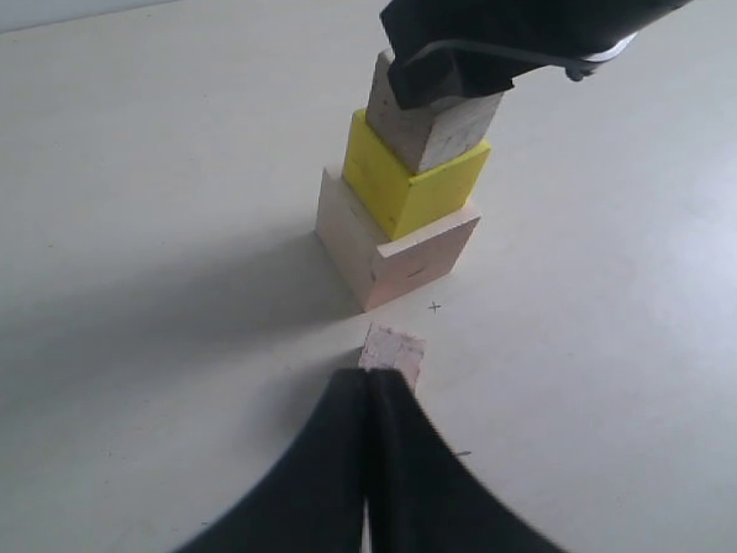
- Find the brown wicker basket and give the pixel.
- This photo doesn't show any brown wicker basket.
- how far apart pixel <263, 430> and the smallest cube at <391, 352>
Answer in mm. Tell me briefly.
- Pixel <263, 430> and the smallest cube at <391, 352> are 96 mm apart.
